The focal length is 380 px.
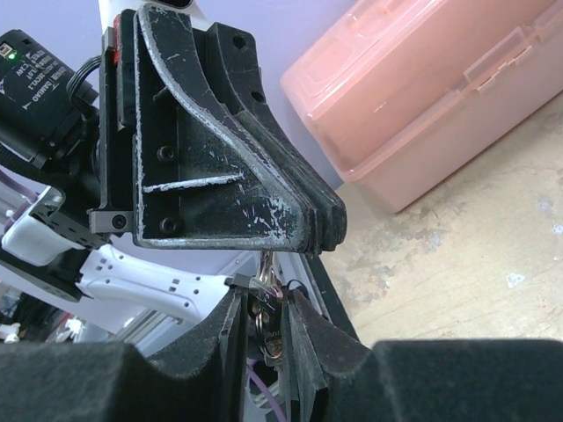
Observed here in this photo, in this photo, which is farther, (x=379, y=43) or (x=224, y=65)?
(x=379, y=43)

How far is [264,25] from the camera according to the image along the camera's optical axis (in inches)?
22.42

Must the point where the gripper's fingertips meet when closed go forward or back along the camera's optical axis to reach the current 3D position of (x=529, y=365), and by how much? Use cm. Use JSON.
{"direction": "back", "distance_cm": 11.4}

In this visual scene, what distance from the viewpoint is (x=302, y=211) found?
4.19 inches

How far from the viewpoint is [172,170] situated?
159 millimetres

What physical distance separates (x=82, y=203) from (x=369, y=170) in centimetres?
33.4

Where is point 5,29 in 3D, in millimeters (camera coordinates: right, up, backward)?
(-380, 250, -511)

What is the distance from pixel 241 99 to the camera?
0.155 metres

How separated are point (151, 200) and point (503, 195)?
441 mm

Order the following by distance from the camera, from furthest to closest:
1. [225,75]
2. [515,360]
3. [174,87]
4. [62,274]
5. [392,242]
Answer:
[392,242] → [62,274] → [225,75] → [174,87] → [515,360]

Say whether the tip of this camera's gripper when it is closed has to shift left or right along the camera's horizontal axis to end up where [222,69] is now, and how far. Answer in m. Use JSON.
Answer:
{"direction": "left", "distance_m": 0.019}

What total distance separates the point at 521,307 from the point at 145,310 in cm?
87.6

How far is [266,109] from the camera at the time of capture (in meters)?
0.159

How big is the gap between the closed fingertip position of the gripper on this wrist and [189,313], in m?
0.316

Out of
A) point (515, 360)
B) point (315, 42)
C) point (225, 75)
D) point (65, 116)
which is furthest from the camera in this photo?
point (315, 42)

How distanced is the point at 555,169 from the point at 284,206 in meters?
0.447

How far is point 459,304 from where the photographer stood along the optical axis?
41.7 cm

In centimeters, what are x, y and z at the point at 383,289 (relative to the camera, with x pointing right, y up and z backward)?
(13.1, -10.2, -49.8)

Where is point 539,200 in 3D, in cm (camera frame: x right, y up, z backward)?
(28.3, 1.1, -42.5)

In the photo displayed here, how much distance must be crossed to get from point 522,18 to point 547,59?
0.061 m

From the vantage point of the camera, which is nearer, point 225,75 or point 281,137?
point 281,137

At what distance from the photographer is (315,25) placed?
0.585 meters

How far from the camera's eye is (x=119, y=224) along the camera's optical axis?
0.158 m

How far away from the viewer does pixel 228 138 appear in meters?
0.127

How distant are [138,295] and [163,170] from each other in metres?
0.342

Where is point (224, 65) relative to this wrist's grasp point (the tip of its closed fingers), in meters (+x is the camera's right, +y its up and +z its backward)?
(-0.018, 0.091, -0.016)

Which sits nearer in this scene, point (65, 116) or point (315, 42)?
point (65, 116)
